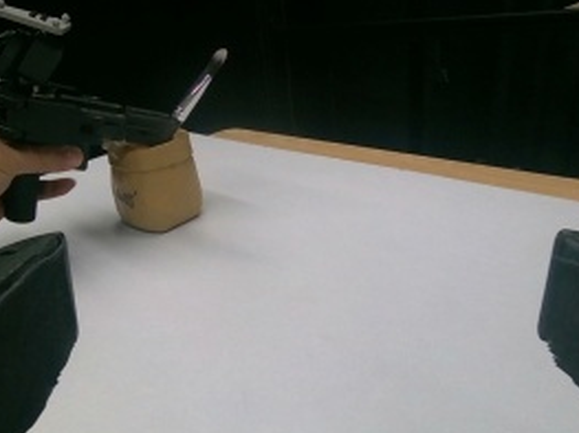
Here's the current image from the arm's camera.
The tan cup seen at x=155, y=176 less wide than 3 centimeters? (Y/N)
N.
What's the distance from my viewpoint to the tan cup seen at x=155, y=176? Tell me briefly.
It's 39.9 centimeters away.
